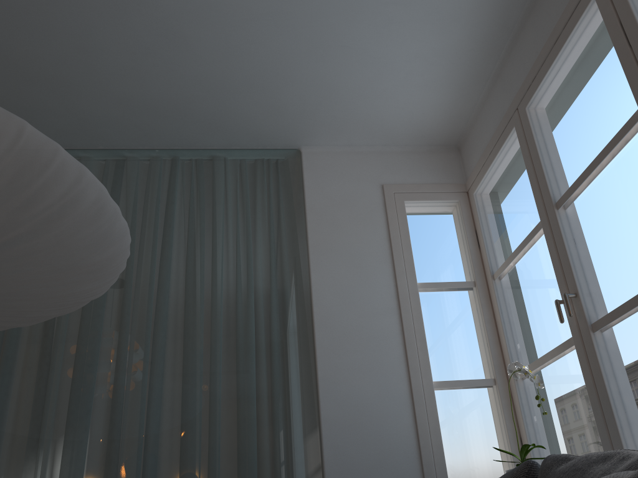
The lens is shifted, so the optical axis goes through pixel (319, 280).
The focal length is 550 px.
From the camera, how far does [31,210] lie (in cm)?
134

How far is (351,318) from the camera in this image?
9.15 feet

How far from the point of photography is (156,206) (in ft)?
9.71

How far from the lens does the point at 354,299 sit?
283cm

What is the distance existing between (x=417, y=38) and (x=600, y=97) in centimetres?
2530

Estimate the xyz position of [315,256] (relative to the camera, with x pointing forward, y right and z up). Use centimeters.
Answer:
(292, -2, 13)

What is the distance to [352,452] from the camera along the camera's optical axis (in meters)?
2.51

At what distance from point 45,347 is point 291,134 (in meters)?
1.68

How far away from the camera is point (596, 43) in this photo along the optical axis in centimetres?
3021

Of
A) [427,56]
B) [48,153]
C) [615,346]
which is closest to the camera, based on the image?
[48,153]

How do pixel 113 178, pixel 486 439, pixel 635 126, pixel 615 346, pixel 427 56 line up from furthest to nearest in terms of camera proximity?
pixel 615 346
pixel 486 439
pixel 635 126
pixel 113 178
pixel 427 56

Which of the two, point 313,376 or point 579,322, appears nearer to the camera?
point 579,322

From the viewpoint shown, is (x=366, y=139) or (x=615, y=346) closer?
(x=366, y=139)

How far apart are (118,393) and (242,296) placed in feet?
2.42

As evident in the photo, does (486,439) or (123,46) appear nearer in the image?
(123,46)

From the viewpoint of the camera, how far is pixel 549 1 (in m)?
2.26

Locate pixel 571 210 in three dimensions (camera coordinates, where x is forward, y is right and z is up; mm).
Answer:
(33130, 15192, 4196)

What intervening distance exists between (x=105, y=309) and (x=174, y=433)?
71 centimetres

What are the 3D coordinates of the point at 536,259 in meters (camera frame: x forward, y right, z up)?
(26.63, 10.49, 1.02)

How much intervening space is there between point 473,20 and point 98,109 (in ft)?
6.14

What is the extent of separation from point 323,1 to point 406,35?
433 mm

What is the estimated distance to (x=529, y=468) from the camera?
1.37 m

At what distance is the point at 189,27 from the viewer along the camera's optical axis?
94.2 inches
